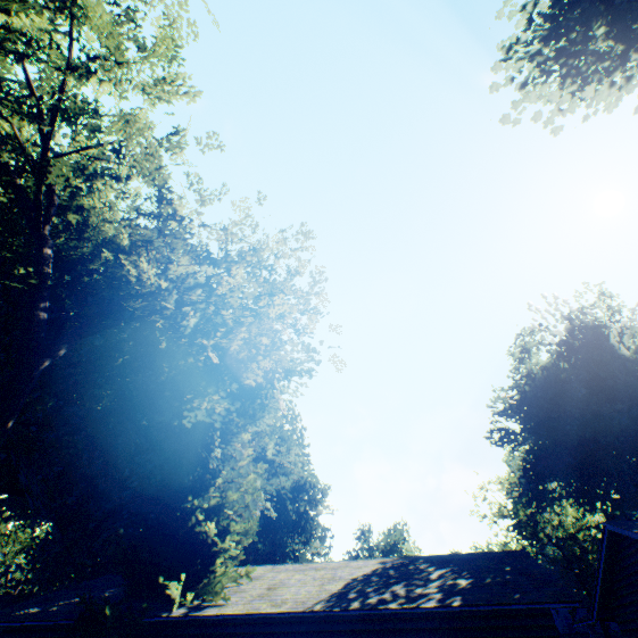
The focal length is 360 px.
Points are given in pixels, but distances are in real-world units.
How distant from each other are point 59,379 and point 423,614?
49.0ft

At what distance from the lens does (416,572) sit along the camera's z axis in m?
13.7

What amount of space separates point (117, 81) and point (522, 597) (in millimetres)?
17722

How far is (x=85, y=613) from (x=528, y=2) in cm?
2841

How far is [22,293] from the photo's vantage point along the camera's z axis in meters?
16.3

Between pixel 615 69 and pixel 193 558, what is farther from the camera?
pixel 193 558

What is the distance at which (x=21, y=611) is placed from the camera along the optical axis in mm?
14954

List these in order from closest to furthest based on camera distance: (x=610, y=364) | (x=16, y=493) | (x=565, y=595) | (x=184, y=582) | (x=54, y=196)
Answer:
(x=565, y=595)
(x=54, y=196)
(x=184, y=582)
(x=16, y=493)
(x=610, y=364)

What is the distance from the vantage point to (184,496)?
52.9 feet

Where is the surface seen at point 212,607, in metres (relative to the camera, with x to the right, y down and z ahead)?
(-3.57, 9.77, 12.45)

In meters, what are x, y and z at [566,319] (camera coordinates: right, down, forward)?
(19.56, 0.00, 27.69)

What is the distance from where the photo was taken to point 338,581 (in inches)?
542

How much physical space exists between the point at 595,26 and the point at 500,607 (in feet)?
55.8

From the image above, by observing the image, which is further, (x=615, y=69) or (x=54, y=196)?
(x=54, y=196)

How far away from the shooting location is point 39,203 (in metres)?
12.0

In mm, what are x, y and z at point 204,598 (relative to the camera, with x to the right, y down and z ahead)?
(-4060, 10002, 13172)

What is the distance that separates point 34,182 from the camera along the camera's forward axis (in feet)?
36.9

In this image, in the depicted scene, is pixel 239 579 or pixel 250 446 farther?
pixel 250 446

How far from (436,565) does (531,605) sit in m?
5.28

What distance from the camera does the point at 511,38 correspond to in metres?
15.5

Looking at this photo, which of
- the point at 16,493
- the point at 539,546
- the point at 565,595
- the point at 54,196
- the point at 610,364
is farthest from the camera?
the point at 539,546

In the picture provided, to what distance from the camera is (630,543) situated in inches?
455

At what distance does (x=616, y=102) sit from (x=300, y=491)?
30.7 metres
